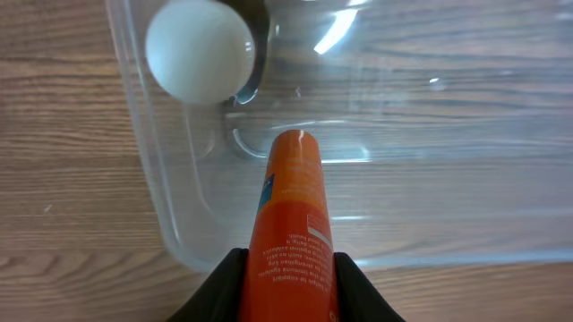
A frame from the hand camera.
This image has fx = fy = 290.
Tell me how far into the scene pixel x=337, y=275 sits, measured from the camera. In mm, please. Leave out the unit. 79
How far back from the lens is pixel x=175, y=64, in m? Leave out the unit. 0.081
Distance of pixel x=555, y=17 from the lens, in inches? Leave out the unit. 7.2
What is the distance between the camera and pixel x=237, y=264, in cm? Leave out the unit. 8.1
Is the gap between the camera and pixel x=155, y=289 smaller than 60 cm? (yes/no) yes
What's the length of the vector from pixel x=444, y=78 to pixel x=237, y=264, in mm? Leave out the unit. 188
